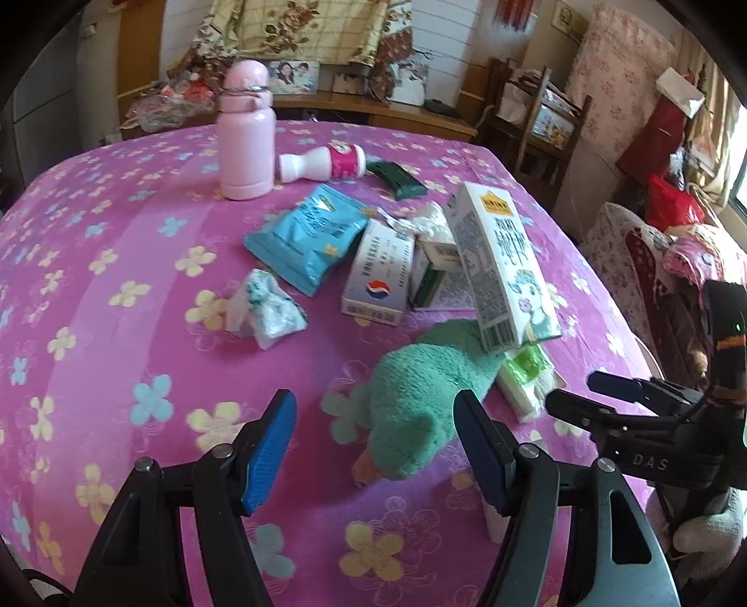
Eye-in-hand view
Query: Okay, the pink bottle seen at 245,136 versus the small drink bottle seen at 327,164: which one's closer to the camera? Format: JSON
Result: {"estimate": "pink bottle"}
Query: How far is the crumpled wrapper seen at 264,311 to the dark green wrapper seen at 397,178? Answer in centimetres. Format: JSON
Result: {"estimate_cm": 28.9}
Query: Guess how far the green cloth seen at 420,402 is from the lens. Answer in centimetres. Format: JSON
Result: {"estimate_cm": 12.7}
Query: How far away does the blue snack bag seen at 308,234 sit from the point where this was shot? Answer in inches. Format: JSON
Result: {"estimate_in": 9.1}
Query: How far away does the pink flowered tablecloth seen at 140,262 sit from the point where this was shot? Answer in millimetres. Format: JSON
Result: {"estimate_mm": 211}
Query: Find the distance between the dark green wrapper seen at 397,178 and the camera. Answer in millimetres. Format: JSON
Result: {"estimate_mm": 359}
